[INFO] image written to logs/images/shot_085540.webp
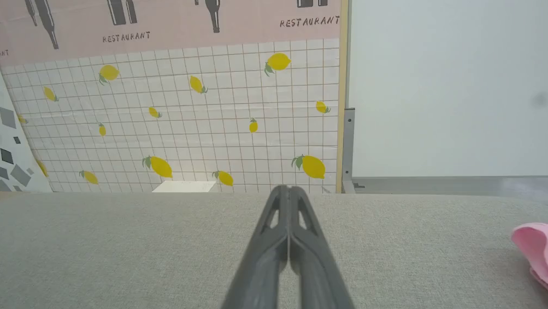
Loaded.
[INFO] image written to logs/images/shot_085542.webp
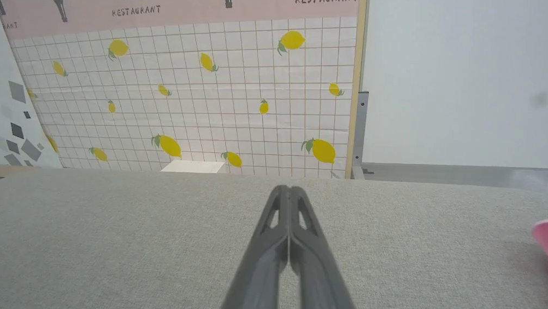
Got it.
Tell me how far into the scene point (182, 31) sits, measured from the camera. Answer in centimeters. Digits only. 87.3
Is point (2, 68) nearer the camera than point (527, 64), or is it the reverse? point (527, 64)
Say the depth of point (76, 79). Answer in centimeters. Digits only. 102.1
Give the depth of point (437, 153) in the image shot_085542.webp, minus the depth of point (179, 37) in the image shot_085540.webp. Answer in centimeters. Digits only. 13.9
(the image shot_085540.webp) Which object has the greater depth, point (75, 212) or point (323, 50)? point (323, 50)
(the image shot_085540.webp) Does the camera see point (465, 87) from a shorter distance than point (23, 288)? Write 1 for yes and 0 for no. 0
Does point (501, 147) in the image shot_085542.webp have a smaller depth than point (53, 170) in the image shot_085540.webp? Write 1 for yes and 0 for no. 1
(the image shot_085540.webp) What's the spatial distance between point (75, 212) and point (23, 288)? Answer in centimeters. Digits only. 18.1
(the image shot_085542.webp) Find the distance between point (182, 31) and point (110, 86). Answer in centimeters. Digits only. 36.8
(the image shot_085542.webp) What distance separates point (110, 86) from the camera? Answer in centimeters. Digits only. 100.7
